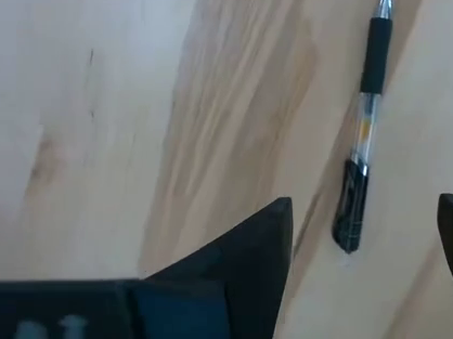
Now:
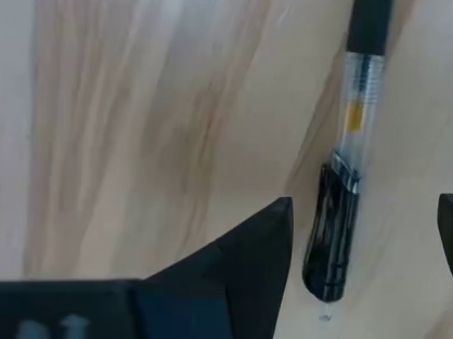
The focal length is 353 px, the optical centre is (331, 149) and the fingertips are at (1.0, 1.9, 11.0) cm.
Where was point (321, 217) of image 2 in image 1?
[345, 194]
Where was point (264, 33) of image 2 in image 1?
[313, 80]
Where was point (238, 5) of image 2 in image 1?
[298, 65]
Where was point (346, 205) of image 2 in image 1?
[361, 183]
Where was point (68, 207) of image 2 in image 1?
[181, 191]
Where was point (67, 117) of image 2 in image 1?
[188, 132]
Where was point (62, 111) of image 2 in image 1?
[186, 128]
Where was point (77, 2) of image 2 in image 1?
[204, 63]
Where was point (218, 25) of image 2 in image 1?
[286, 76]
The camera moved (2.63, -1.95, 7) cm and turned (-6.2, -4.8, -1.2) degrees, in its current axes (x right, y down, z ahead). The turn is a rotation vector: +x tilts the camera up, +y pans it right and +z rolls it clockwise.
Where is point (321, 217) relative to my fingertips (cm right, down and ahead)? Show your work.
In image 1: (345, 194)
Lens distortion: small
Corrected for the turn = (345, 194) rotated by (6.2, 4.8, 1.2) degrees = (374, 156)
Shift in y = 156 − 217 = -61 px
Pixels from centre = 156 − 149 = 7 px
Depth = (focal length × move down − pixels from centre × move ahead) ÷ shift = (353 × (-1.95) − 7 × 7) ÷ (-61) = (-688.35 − 49) ÷ (-61) = -737.35 ÷ (-61) = 12.1 cm
Right of the camera = (x − centre x) × depth ÷ focal length = (321 − 331) × 12.1 ÷ 353 = -0.3 cm
Down from the camera = (y − centre y) × depth ÷ focal length = (217 − 149) × 12.1 ÷ 353 = 2.3 cm
From the fingertips = (right, down, depth) − fingertips = (-0.3, 2.3, 12.1) − (1.0, 1.9, 11.0) = (-1.3, 0.4, 1.1) cm
Would closing now pinch that exact spot? maybe
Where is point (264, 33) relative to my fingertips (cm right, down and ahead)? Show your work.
In image 1: (313, 80)
Lens distortion: small
Corrected for the turn = (313, 80) rotated by (6.2, 4.8, 1.2) degrees = (344, 39)
Shift in x = 344 − 264 = 80 px
Pixels from centre = 344 − 331 = 13 px
Depth = (focal length × move right − pixels from centre × move ahead) ÷ shift = (353 × 2.63 − 13 × 7) ÷ 80 = (928.39 − 91) ÷ 80 = 837.39 ÷ 80 = 10.5 cm
Right of the camera = (x − centre x) × depth ÷ focal length = (264 − 331) × 10.5 ÷ 353 = -2.0 cm
Down from the camera = (y − centre y) × depth ÷ focal length = (33 − 149) × 10.5 ÷ 353 = -3.5 cm
From the fingertips = (right, down, depth) − fingertips = (-2.0, -3.5, 10.5) − (1.0, 1.9, 11.0) = (-3.0, -5.4, -0.5) cm
Would closing now pinch that exact spot? no
